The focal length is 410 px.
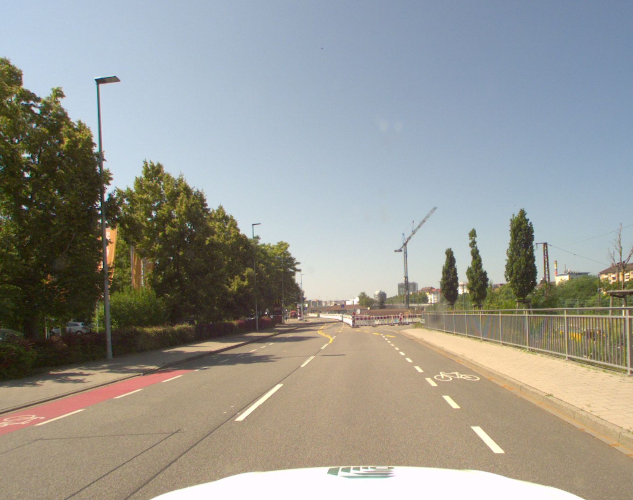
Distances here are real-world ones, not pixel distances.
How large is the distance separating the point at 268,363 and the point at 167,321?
1278 cm

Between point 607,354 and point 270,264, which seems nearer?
point 607,354

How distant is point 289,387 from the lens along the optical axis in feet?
27.2

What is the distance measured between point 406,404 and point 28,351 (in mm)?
11291

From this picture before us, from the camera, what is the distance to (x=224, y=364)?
13.9 m

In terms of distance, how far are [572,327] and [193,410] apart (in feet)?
28.6

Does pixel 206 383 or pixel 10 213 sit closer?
pixel 206 383

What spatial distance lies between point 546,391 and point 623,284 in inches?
235

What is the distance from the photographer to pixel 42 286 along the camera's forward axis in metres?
16.2

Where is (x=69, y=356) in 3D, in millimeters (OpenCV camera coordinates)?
(-7941, 3464, 13730)

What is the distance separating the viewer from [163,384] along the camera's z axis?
10.00 m

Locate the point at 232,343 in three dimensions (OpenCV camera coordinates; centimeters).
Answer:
(-453, 511, 2240)

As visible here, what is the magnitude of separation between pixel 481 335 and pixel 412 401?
38.1 feet

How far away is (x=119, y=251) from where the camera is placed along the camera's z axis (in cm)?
2625

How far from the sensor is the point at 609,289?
1029 centimetres

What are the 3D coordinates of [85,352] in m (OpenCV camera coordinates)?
(-7.81, 3.51, 14.43)

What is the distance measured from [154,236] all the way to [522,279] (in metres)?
20.2

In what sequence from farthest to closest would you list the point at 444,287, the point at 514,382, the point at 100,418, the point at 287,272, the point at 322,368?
the point at 287,272 > the point at 444,287 > the point at 322,368 > the point at 514,382 > the point at 100,418

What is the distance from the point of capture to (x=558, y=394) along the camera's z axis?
6.02 m

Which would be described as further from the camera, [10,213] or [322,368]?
[10,213]

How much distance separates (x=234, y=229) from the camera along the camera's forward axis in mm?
40513

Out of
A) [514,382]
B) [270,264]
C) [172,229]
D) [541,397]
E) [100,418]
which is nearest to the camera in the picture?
[541,397]

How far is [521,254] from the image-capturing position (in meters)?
17.1
